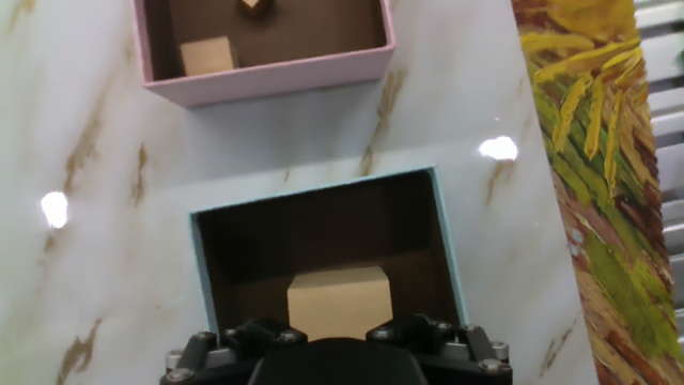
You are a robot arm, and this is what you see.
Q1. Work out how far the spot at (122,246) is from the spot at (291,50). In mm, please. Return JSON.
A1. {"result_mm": 181}

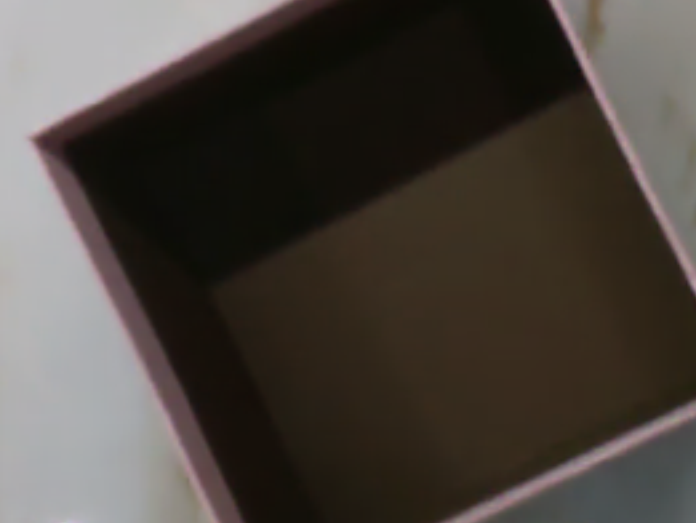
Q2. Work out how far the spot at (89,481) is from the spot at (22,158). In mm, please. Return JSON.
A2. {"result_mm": 108}

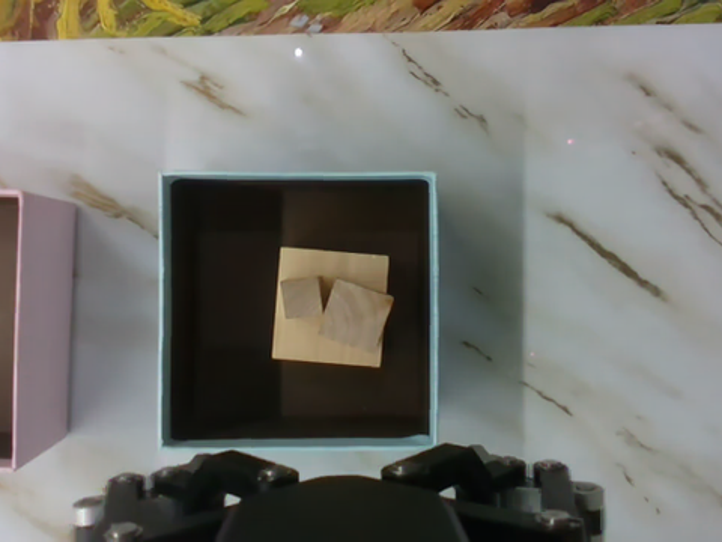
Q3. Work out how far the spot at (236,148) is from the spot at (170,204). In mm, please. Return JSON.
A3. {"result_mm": 75}

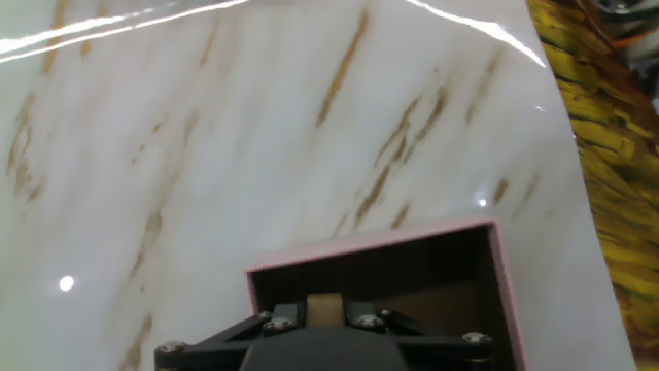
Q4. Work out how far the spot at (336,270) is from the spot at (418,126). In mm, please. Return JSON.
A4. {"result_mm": 117}

